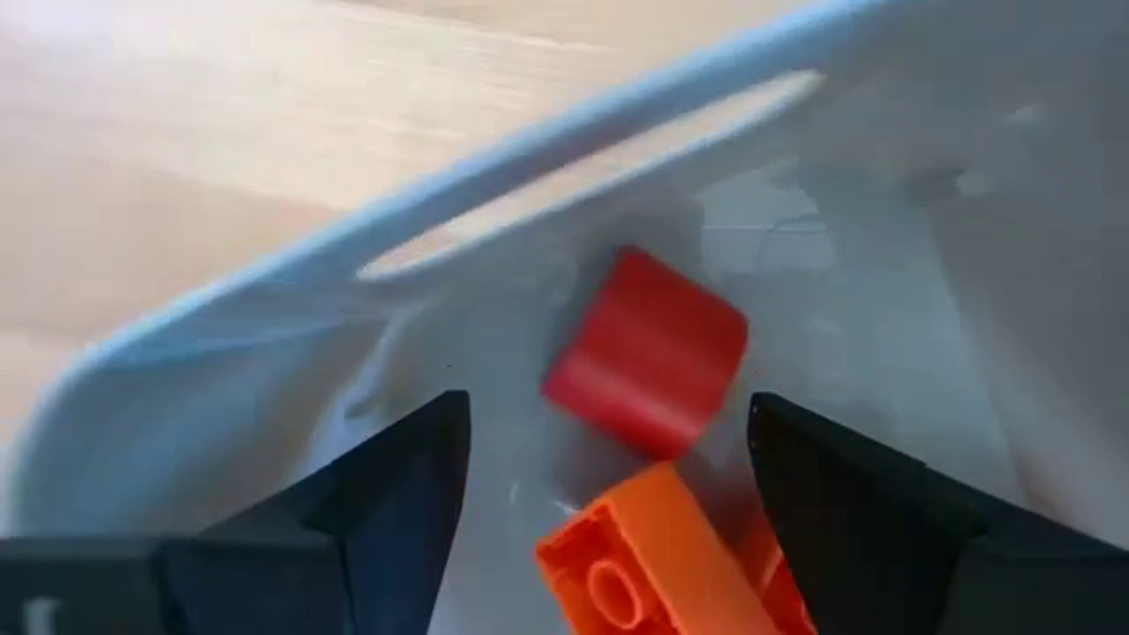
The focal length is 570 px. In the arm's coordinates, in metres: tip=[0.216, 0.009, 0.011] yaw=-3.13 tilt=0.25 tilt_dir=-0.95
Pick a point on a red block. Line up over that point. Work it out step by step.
Red block: at (644, 369)
Going straight down, the gripper lands at: (618, 399)
Error right in the picture: about 0.005 m
Error up in the picture: about 0.007 m
Picture right, in the arm's axes = (cos(yaw), sin(yaw)) = (cos(-3.13), sin(-3.13)) = (-1.000, -0.012)
Picture up, in the arm's axes = (-sin(yaw), cos(yaw)) = (0.012, -1.000)
Move = error right * picture right + error up * picture up = 0.005 * (-1.000, -0.012) + 0.007 * (0.012, -1.000) = (-0.005, -0.007) m
Goal = tip + move = (0.216, 0.009) + (-0.005, -0.007) = (0.211, 0.002) m
Distance to move = sqrt((-0.005)^2 + (-0.007)^2) = 0.009 m
Lined up before the move (within 0.02 m)? 0.009 < 0.02, so yes
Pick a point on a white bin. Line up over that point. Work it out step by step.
White bin: at (900, 217)
Going straight down, the gripper lands at: (618, 399)
Error right in the picture: about 0.058 m
Error up in the picture: about 0.037 m
Picture right, in the arm's axes = (cos(yaw), sin(yaw)) = (cos(-3.13), sin(-3.13)) = (-1.000, -0.012)
Picture up, in the arm's axes = (-sin(yaw), cos(yaw)) = (0.012, -1.000)
Move = error right * picture right + error up * picture up = 0.058 * (-1.000, -0.012) + 0.037 * (0.012, -1.000) = (-0.058, -0.038) m
Goal = tip + move = (0.216, 0.009) + (-0.058, -0.038) = (0.158, -0.029) m
Distance to move = sqrt((-0.058)^2 + (-0.038)^2) = 0.069 m
Lined up before the move (within 0.02 m)? 0.069 >= 0.02, so no
